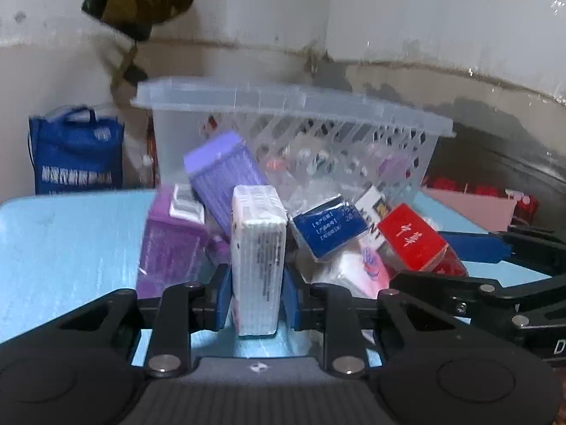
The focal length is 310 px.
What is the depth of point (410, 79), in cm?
100.1
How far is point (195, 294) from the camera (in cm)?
10.6
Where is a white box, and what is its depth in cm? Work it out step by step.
Pixel: (259, 213)
Opposite edges: (231, 259), (283, 261)
Apparent size = sqrt((283 - 231)**2 + (261 - 259)**2) = 52 px
Real size ~ 2.4 cm
Depth = focal length * real size / apparent size = 310 * 2.4 / 52 = 14.3 cm
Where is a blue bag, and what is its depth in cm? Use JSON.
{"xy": [76, 155], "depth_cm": 67.1}
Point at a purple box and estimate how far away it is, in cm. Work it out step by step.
Pixel: (222, 164)
Opposite edges: (201, 199), (257, 164)
Apparent size = sqrt((257 - 201)**2 + (199 - 164)**2) = 66 px
Real size ~ 3.7 cm
Depth = focal length * real size / apparent size = 310 * 3.7 / 66 = 17.4 cm
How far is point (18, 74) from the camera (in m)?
0.600
